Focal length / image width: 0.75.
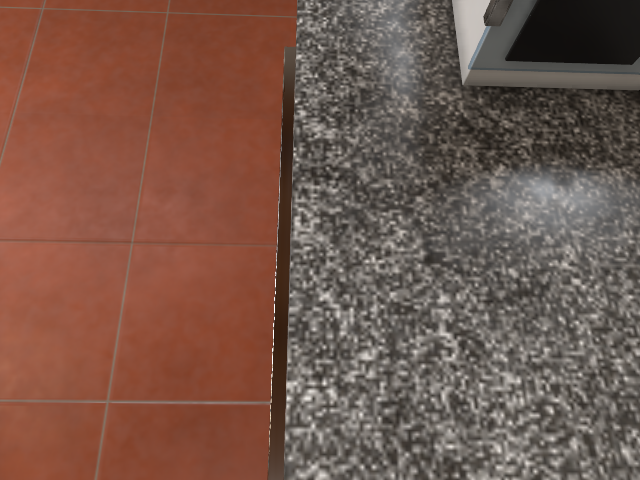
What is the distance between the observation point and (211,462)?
137.7 centimetres

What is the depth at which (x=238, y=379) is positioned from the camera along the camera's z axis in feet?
4.795

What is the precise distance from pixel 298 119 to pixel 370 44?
177 millimetres

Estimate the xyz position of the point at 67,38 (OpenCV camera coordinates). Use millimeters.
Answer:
(-991, -791, 1899)

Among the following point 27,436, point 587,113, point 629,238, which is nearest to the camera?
point 629,238

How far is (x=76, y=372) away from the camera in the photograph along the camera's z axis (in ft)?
4.761

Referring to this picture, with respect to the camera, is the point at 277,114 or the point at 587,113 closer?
the point at 587,113

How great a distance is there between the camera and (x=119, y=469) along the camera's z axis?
4.468ft

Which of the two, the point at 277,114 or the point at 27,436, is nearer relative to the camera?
the point at 27,436

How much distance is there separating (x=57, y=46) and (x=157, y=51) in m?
0.386

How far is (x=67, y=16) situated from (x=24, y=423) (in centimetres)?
153.3

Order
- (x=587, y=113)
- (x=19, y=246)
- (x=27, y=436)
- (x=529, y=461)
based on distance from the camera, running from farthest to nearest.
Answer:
1. (x=19, y=246)
2. (x=27, y=436)
3. (x=587, y=113)
4. (x=529, y=461)

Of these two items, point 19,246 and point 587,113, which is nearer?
point 587,113

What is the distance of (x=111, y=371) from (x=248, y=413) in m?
0.433

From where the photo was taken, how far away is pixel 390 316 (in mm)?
593

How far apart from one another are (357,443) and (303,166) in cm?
35.6

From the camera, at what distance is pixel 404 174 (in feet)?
2.183

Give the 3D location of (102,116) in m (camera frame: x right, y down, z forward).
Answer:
(-0.799, -0.454, 1.777)

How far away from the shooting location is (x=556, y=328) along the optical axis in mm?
596

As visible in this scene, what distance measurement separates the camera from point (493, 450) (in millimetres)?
543

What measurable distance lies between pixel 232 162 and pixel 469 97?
3.760 ft

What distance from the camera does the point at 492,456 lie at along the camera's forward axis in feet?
1.773

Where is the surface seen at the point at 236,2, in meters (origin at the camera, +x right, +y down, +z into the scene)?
(-0.345, -0.981, 1.999)
